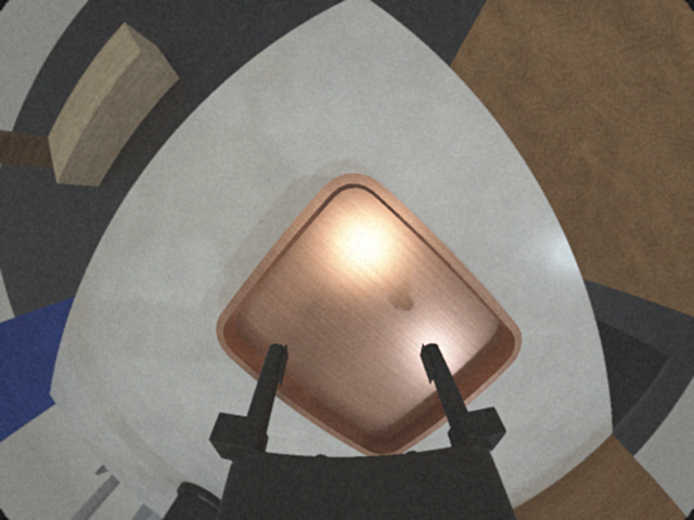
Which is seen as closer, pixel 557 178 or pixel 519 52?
pixel 519 52

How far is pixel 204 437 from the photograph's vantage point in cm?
24.5

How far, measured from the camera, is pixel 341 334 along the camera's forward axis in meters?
0.208

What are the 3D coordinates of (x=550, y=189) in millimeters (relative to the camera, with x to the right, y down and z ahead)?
(535, -187, 538)

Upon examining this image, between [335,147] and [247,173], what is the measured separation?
0.243 feet

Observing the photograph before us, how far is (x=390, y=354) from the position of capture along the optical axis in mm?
209

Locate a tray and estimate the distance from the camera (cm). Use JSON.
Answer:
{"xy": [367, 319], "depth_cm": 20.5}

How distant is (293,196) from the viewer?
0.198m

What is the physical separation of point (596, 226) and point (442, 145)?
581 mm

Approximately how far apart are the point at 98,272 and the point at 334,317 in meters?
0.298

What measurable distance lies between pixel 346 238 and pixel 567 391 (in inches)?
12.30

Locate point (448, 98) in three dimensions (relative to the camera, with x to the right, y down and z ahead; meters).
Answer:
(0.083, -0.133, 0.179)

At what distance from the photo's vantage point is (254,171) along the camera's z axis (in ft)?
0.647

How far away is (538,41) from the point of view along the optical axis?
0.262 meters

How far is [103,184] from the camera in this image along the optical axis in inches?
45.09

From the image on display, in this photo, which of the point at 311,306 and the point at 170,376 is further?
the point at 170,376

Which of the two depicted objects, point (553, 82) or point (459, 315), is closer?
point (459, 315)

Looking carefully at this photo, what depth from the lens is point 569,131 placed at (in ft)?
1.164
